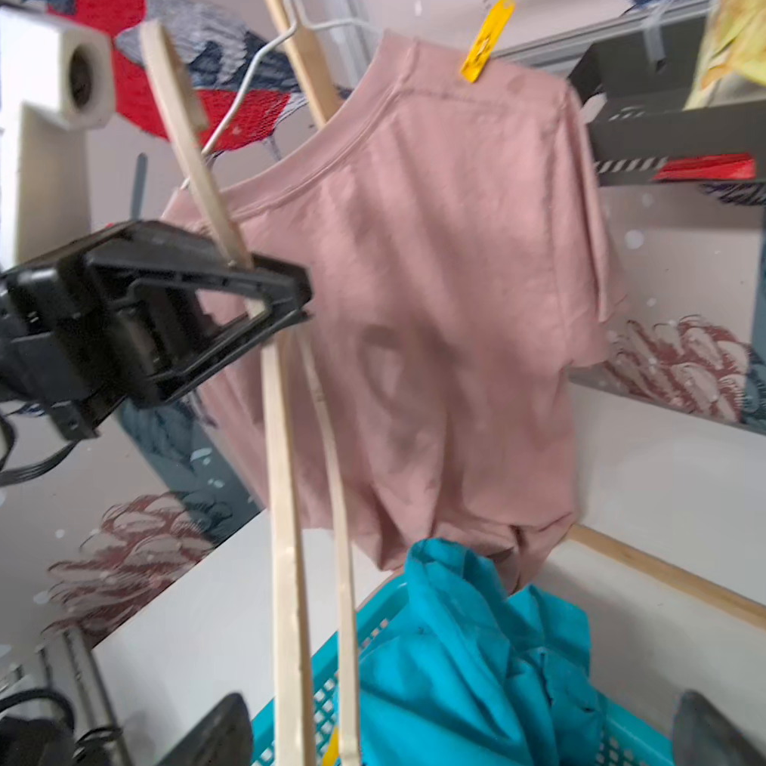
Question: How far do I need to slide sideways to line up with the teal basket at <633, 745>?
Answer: Looks like 11.2 cm right.

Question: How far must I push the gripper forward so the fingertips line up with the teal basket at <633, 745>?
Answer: 14.6 cm or so.

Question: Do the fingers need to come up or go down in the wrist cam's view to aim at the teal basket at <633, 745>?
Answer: Shift down, then it points at the teal basket at <633, 745>.

